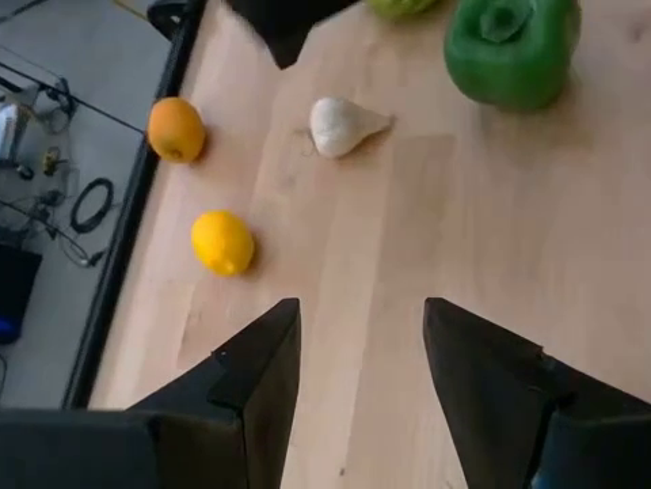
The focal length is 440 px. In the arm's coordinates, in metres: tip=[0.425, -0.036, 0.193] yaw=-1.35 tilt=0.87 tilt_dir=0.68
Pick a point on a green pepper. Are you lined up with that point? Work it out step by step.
Green pepper: pixel (510, 35)
Going straight down, the gripper lands at: (490, 391)
Gap right in the picture ≈ 0.053 m
Gap up in the picture ≈ 0.189 m
Picture right, in the arm's axes = (cos(yaw), sin(yaw)) = (cos(-1.35), sin(-1.35)) = (0.219, -0.976)
Picture up, in the arm's axes = (-sin(yaw), cos(yaw)) = (0.976, 0.219)
Move = gap right × picture right + gap up × picture up = 0.053 × (0.219, -0.976) + 0.189 × (0.976, 0.219) = (0.196, -0.010) m
Goal = tip + move = (0.425, -0.036) + (0.196, -0.010) = (0.621, -0.046) m
Length of the move = √(0.196² + (-0.010)²) = 0.196 m
Lined up (within 0.02 m)? 0.196 ≥ 0.02, so no
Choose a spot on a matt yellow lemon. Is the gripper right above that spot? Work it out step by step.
Matt yellow lemon: pixel (224, 245)
Going straight down, the gripper lands at: (490, 391)
Gap right in the picture ≈ -0.190 m
Gap up in the picture ≈ 0.124 m
Picture right, in the arm's axes = (cos(yaw), sin(yaw)) = (cos(-1.35), sin(-1.35)) = (0.219, -0.976)
Picture up, in the arm's axes = (-sin(yaw), cos(yaw)) = (0.976, 0.219)
Move = gap right × picture right + gap up × picture up = -0.190 × (0.219, -0.976) + 0.124 × (0.976, 0.219) = (0.079, 0.213) m
Goal = tip + move = (0.425, -0.036) + (0.079, 0.213) = (0.504, 0.177) m
Length of the move = √(0.079² + 0.213²) = 0.227 m
Lined up (within 0.02 m)? 0.227 ≥ 0.02, so no
